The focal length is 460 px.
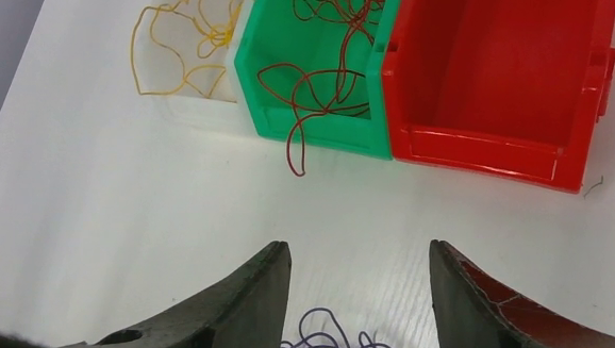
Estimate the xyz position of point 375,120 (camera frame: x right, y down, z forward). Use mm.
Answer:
(45, -35, 301)

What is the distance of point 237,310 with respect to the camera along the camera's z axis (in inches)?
3.54

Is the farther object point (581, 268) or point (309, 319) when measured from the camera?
point (309, 319)

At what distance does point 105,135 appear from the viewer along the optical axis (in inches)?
21.42

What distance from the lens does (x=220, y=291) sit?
0.335 feet

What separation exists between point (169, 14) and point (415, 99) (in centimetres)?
24.1

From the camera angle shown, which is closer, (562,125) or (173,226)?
(562,125)

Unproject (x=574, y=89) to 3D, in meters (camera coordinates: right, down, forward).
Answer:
(0.173, -0.055, 0.283)

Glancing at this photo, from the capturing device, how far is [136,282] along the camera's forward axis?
45.6 centimetres

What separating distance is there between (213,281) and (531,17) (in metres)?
0.328

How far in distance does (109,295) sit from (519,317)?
1.530 feet

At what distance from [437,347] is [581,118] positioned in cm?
16.7

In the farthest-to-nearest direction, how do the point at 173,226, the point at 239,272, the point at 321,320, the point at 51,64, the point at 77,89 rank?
the point at 51,64
the point at 77,89
the point at 173,226
the point at 321,320
the point at 239,272

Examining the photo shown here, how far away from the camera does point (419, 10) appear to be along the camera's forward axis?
28.2 cm

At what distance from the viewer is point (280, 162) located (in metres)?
0.401

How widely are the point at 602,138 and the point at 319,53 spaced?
0.759 ft

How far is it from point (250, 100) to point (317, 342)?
0.188 meters

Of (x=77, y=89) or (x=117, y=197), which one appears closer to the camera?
(x=117, y=197)

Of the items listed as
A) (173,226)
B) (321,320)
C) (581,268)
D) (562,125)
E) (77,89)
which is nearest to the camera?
(581,268)

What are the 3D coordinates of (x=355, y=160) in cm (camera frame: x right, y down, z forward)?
(3.9, -1.1, 36.1)

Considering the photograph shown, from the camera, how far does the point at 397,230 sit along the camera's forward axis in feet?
1.072

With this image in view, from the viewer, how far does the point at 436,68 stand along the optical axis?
1.049 ft

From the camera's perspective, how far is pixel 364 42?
1.253ft
